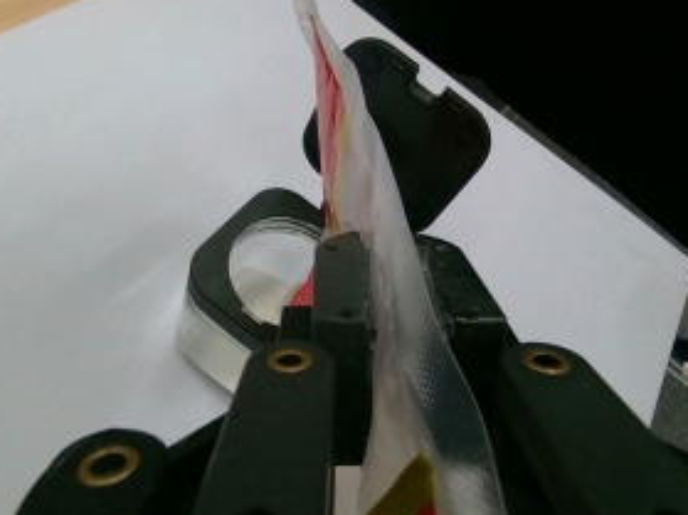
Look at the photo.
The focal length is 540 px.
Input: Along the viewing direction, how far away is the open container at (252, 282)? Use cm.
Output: 32.0
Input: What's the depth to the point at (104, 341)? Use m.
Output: 0.274
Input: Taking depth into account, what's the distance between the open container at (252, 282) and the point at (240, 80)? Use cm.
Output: 16.5
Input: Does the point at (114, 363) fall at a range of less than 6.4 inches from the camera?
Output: Nope
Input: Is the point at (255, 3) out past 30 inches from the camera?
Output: Nope
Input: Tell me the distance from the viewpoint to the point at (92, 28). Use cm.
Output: 37.2
